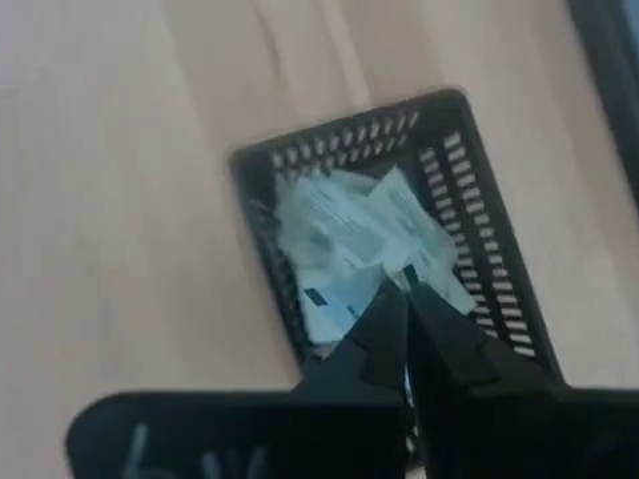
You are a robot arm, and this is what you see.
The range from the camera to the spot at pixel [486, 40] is 0.258 meters.
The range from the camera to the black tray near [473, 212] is 0.213 meters.
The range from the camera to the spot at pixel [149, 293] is 0.228 meters.
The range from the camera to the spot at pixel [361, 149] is 0.224 meters.
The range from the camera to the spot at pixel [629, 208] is 0.263 meters.
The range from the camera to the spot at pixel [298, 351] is 0.184 meters.
